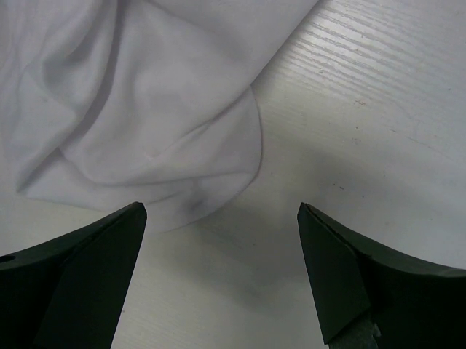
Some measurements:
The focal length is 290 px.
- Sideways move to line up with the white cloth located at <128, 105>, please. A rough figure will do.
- left: 2 in
